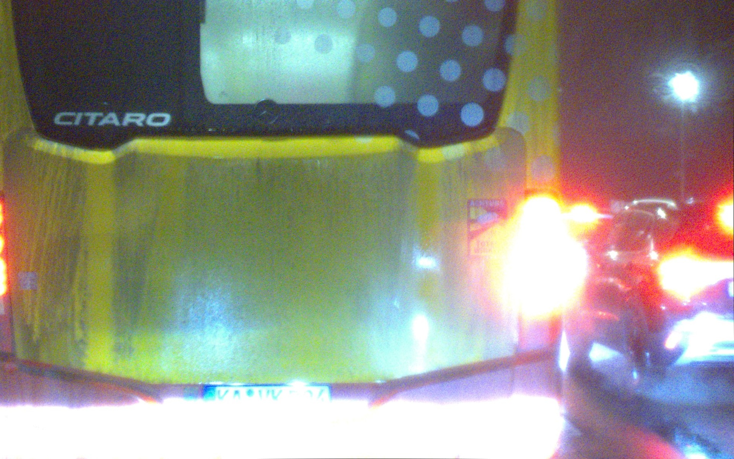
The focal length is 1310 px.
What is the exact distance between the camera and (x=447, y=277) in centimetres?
541

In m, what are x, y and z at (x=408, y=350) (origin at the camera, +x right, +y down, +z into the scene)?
(0.18, 0.51, 5.39)

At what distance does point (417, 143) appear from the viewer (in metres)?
5.42

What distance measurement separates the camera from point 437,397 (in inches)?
213

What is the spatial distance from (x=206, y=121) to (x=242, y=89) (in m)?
0.20

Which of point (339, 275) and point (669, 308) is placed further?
point (669, 308)

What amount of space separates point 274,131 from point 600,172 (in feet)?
4.45

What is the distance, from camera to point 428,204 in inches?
212

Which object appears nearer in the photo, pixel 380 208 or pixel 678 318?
pixel 380 208

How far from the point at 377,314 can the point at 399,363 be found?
0.72ft

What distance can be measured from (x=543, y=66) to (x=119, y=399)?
221 cm

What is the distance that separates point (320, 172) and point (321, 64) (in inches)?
17.3

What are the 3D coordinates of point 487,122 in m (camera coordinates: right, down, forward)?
(0.51, -0.42, 5.40)

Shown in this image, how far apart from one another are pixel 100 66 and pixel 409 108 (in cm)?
128

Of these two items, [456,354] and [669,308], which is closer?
[456,354]

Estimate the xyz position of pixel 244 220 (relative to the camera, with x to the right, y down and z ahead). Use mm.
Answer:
(-491, -18, 5360)

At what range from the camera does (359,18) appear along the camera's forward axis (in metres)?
5.41

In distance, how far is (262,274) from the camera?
5367mm

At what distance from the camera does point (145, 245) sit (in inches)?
211

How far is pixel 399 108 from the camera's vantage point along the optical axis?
5.36m

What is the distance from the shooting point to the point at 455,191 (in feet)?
17.7
